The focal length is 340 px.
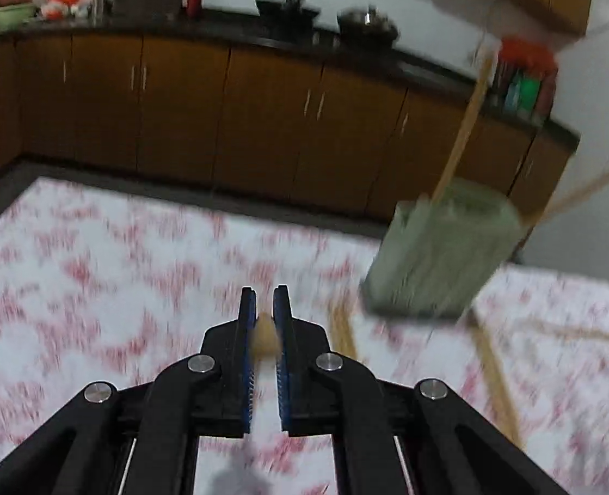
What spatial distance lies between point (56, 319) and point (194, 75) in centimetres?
122.2

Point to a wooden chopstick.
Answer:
[264, 341]

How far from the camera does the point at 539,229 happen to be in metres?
1.70

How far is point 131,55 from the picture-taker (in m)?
1.08

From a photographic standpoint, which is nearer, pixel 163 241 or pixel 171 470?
pixel 171 470

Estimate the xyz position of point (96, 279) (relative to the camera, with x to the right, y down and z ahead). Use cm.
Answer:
(-19.9, 3.6, 27.8)

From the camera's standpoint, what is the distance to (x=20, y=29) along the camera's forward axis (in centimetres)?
89.2

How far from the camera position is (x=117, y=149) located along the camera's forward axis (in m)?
1.34

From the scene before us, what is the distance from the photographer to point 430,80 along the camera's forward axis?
128.0 centimetres

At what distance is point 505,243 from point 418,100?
3.950 ft

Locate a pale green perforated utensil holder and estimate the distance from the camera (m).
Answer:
(440,257), 0.294 m

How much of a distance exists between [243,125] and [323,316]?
3.850 ft

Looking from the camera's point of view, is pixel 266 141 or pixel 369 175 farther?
pixel 369 175

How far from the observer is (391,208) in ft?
5.29

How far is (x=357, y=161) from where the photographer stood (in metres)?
1.45

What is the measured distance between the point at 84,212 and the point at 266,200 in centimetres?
123.8

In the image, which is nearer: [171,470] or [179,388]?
[171,470]

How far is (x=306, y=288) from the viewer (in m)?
0.35

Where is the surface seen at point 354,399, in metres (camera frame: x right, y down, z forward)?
(0.011, 0.033, 0.067)
